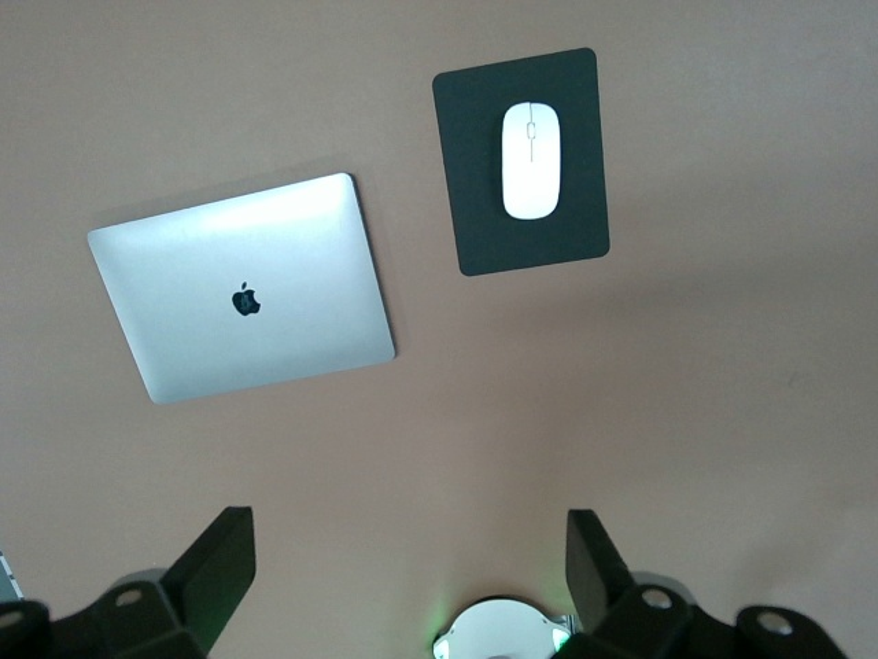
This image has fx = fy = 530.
Moving your eyes upward from the bottom of the picture, which do you hit first: the silver laptop or the mouse?
the silver laptop
Which side of the mouse is the midpoint between the silver laptop and the mouse, right or left?
left
Would the left-right distance between the mouse and the silver laptop start shrinking if the mouse rolled toward the left of the picture?
yes
Would a sleeve tailored to the silver laptop be too loose on the mouse?
yes
A slot cut to match the width of the mouse is used for the silver laptop. Is the slot too narrow or too wide for it?
too narrow
